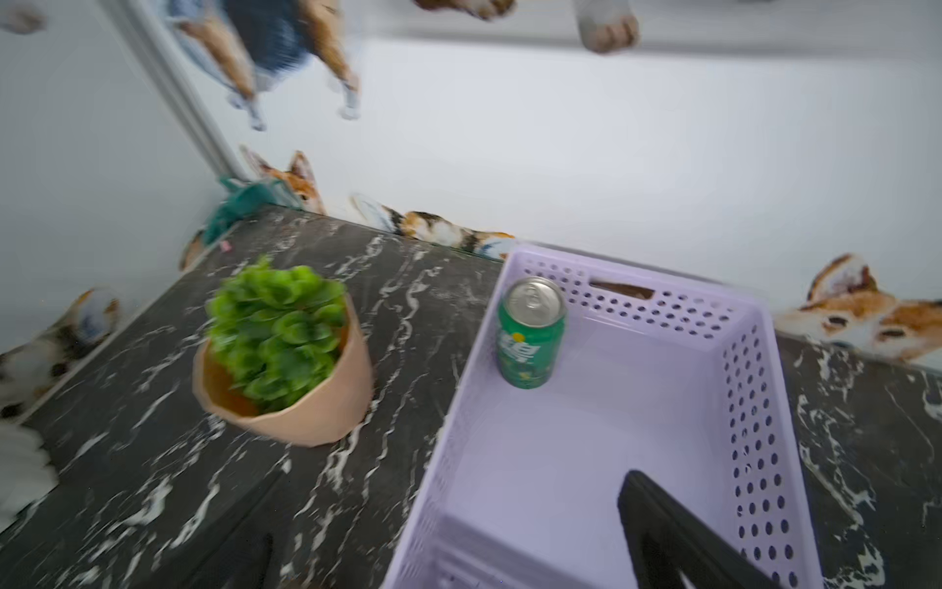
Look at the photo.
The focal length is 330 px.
fingertip advance needed to reach the lavender basket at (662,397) = 213 millimeters
the potted plant left or right of hand = Left
the lavender basket lateral position vs fingertips = 220 millimeters right
